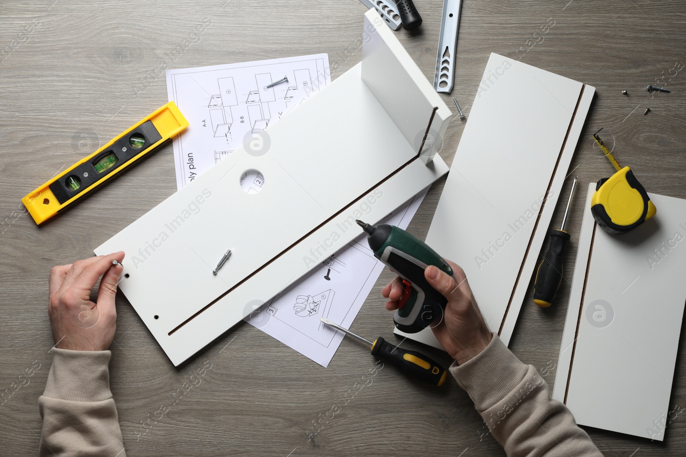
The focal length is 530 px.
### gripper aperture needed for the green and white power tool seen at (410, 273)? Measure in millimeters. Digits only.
51

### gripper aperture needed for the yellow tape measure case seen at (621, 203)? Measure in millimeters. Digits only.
77

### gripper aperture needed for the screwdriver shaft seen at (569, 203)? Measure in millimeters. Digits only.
6

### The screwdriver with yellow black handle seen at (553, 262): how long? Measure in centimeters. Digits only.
16.9

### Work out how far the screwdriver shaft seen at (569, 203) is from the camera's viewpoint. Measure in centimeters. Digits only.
68.9

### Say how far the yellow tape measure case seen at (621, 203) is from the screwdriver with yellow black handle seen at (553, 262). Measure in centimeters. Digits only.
11.6

